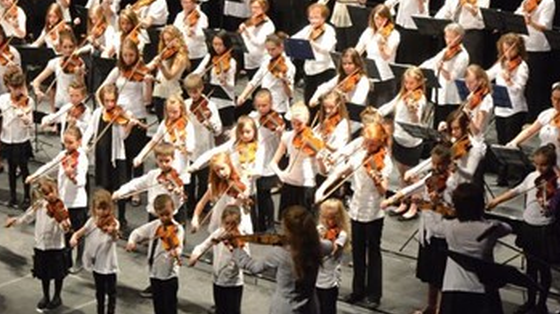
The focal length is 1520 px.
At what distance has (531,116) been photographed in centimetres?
1477

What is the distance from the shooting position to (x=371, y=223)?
11.6m

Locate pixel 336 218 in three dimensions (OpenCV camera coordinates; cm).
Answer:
(39, 43, 1056)

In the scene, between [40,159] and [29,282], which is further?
[40,159]

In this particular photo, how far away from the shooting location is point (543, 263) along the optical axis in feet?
35.4

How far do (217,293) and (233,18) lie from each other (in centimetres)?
726

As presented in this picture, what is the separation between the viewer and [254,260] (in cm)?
1036

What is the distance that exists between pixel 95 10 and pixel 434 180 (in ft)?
16.9

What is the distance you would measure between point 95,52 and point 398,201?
4.76 metres

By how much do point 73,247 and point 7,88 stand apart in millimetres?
2601

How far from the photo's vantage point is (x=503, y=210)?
13249mm

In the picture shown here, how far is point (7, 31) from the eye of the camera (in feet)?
52.5

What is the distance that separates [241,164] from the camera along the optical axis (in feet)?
38.9

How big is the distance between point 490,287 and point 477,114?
3.22 metres

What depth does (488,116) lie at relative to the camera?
1247cm

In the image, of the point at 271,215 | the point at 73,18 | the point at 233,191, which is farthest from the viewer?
the point at 73,18

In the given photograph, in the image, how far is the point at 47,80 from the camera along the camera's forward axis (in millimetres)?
16951

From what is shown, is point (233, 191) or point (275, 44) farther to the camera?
point (275, 44)

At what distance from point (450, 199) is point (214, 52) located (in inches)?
139

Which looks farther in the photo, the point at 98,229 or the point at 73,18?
the point at 73,18

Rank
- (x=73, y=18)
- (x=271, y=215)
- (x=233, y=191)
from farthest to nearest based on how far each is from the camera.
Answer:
(x=73, y=18), (x=271, y=215), (x=233, y=191)

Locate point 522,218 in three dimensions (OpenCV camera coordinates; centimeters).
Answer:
(194, 49, 1233)

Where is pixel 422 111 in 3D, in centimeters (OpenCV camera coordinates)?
(121, -39, 1293)
